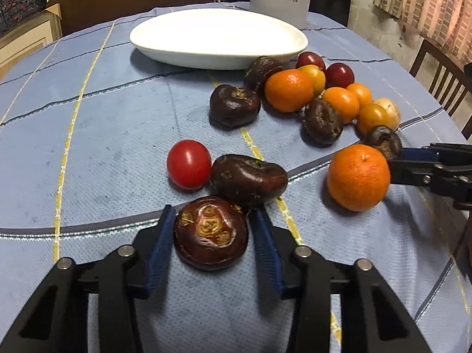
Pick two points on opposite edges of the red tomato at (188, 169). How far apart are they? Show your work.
Real size ≈ 3.2 cm
Edges: (187, 190), (191, 139)
Size in pixels = √((191 - 187)² + (190 - 139)²) = 51 px
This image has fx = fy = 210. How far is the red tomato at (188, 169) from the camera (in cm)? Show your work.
Depth = focal length × real size / size in pixels = 210 × 3.2 / 51 = 13.2 cm
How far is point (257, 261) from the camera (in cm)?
11.0
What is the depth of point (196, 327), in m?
0.086
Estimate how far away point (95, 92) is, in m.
0.215
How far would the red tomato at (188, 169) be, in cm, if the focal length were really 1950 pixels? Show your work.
Depth = focal length × real size / size in pixels = 1950 × 3.2 / 51 = 122.4 cm
